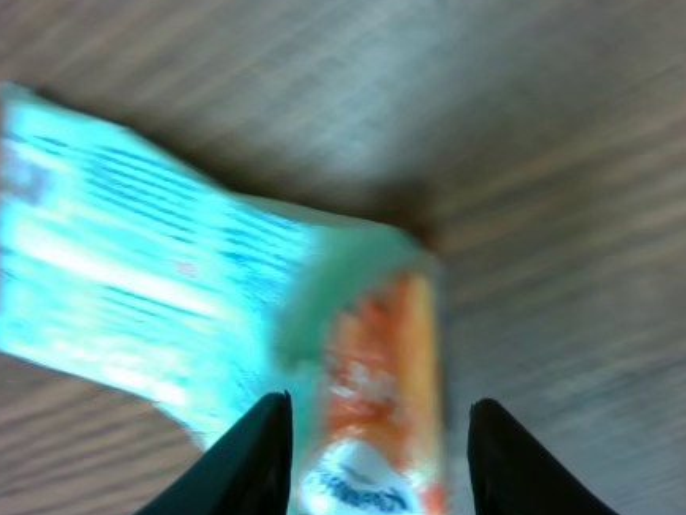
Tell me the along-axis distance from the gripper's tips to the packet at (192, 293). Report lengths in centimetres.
6.5
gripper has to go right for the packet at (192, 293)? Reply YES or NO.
NO.
